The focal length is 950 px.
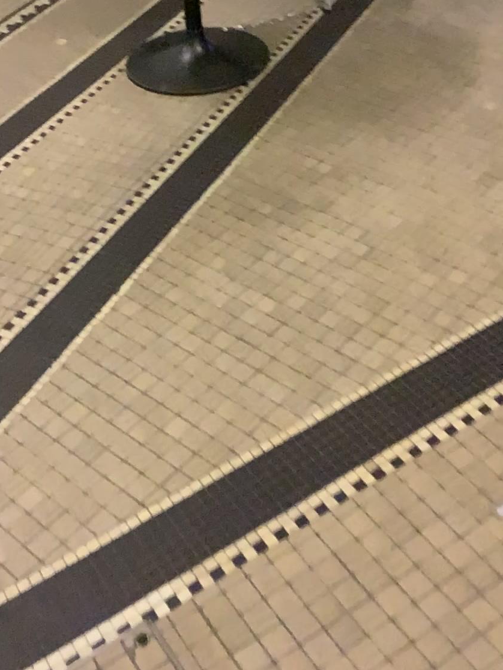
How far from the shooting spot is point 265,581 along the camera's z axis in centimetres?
148

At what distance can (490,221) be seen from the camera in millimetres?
2109

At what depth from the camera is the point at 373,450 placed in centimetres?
165

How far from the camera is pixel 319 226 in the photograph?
7.00 ft

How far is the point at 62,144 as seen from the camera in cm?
247

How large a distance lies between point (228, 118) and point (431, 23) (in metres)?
0.81

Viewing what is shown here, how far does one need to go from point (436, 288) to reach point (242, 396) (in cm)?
48

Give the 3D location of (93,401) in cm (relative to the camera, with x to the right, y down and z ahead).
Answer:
(-29, 12, 177)

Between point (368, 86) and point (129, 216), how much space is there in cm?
84

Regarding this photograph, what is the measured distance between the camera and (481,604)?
1.43 m

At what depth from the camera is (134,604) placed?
1458mm

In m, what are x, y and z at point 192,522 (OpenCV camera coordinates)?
(-0.09, 0.30, 1.56)

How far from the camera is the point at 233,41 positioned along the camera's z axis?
9.34ft

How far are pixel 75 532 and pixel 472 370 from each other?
0.77m

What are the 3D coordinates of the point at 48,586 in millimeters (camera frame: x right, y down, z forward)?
(-310, 382, 1488)

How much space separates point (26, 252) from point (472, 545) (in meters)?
1.16

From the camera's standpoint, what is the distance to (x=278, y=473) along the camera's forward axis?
64.1 inches
